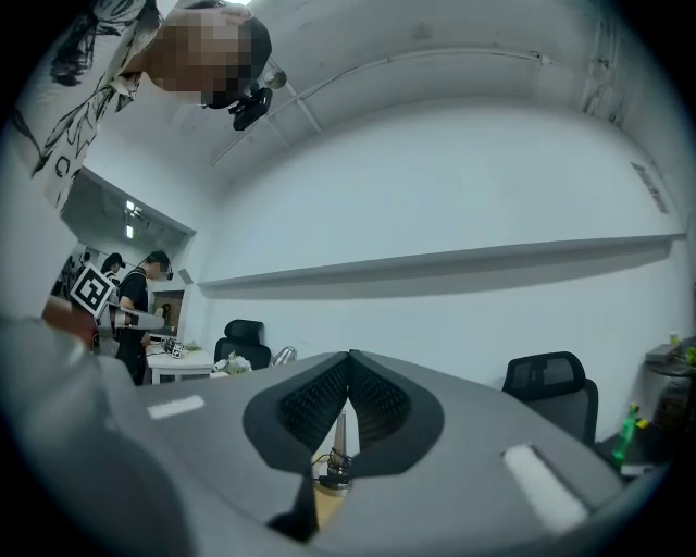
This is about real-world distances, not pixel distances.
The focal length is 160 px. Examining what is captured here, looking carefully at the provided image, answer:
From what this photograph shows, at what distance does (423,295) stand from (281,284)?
3.061 ft

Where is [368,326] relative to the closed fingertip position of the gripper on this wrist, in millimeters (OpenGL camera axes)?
(102, -216, -702)

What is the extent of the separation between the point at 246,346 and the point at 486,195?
65.75 inches

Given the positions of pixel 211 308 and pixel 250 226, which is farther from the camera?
pixel 211 308

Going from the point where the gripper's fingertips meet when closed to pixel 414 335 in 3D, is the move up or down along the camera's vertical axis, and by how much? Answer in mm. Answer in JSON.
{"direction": "down", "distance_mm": 234}

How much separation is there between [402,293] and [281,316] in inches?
31.32

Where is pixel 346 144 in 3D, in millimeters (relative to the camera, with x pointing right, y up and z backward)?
(-24, 1063, -1145)

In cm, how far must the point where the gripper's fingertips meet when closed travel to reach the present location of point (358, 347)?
76.1

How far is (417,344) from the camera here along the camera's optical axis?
2.270 ft

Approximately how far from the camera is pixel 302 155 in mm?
1366

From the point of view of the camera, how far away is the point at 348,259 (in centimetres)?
79.8

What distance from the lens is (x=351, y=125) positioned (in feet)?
4.064

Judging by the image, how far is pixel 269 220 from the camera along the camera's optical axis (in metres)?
1.203

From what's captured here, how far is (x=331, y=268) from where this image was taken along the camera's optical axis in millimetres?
870

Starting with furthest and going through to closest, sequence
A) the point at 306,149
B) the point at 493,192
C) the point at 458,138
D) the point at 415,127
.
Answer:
the point at 306,149
the point at 415,127
the point at 458,138
the point at 493,192

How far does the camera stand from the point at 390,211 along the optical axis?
0.788 m

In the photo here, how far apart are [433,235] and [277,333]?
1.079 m

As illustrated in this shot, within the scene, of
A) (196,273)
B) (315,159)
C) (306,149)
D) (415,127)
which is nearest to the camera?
(415,127)

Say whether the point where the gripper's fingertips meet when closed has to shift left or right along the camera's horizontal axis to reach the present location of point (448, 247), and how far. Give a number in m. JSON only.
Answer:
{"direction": "right", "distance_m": 0.421}

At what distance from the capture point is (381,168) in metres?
0.912

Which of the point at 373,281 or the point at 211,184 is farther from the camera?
the point at 211,184

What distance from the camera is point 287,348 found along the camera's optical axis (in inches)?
14.68

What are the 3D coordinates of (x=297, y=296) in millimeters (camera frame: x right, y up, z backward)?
(-339, -148, -1043)

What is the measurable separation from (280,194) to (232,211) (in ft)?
2.853

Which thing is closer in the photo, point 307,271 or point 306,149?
point 307,271

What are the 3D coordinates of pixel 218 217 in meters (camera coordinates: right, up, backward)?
(-1.786, 0.774, -1.829)

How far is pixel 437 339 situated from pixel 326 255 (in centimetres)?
68.2
